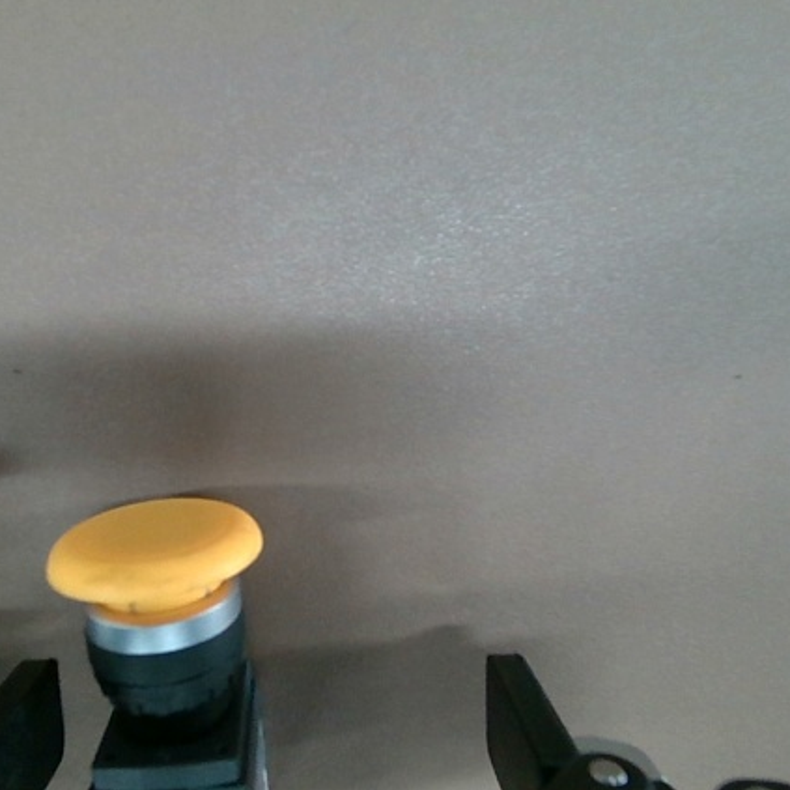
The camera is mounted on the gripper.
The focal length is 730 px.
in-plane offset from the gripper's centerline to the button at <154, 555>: 0.020 m left; 0.037 m up
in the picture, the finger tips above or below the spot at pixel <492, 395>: below
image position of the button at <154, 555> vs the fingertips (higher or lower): higher
